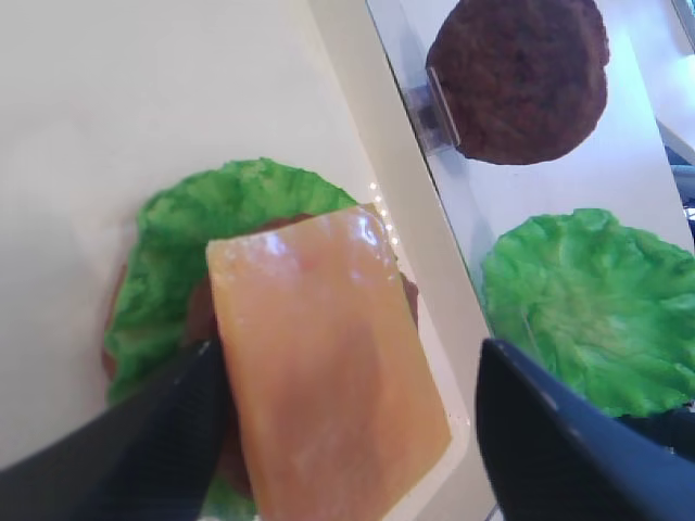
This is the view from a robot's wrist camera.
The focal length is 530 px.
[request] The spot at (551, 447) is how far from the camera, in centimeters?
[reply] 8.1 cm
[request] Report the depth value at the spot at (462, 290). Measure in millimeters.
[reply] 258 mm
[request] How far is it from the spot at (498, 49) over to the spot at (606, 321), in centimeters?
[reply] 14.8 cm
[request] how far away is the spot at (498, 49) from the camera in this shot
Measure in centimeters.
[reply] 25.7 cm
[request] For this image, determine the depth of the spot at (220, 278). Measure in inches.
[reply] 4.6 in
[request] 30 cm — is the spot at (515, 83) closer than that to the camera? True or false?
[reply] true
